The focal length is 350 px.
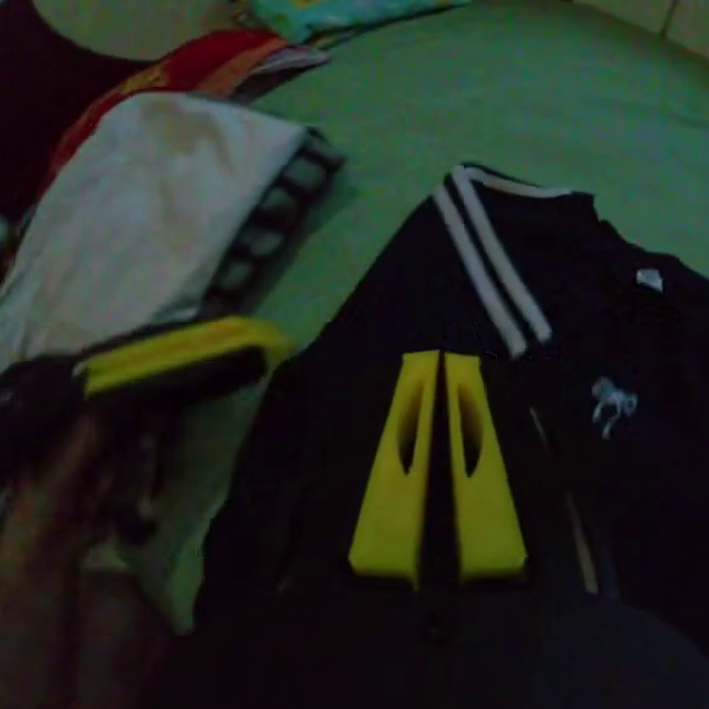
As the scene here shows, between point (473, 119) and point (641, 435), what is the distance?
489 millimetres

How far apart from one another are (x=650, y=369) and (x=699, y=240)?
232mm

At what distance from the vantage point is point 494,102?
452 mm

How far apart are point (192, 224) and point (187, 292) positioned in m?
0.066

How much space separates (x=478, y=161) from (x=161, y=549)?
60.1 cm

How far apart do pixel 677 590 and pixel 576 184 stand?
0.456 metres

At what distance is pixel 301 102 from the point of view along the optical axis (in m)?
0.586

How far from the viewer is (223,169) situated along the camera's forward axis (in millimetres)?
326

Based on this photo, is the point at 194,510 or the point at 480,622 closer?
the point at 480,622

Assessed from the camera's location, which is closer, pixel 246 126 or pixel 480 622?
pixel 480 622

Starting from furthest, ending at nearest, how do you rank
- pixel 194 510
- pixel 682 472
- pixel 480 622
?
pixel 194 510
pixel 682 472
pixel 480 622

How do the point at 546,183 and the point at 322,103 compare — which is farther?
the point at 322,103

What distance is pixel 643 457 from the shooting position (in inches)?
7.99

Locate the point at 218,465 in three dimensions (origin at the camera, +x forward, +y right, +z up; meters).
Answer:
(0.328, -0.139, -0.106)

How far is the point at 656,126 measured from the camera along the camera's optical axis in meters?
0.371

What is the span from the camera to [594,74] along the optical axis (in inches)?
18.41

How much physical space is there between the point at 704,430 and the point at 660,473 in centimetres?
6.5

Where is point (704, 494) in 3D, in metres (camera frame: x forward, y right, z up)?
(0.171, 0.284, -0.118)

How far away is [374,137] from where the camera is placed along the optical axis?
0.462 metres

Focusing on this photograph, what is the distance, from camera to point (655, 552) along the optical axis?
0.171m

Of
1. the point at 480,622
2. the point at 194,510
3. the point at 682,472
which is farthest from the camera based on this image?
the point at 194,510

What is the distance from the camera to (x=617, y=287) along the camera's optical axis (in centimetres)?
25.3

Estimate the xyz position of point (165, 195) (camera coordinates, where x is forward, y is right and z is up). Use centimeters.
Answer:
(33.4, -21.0, 16.7)
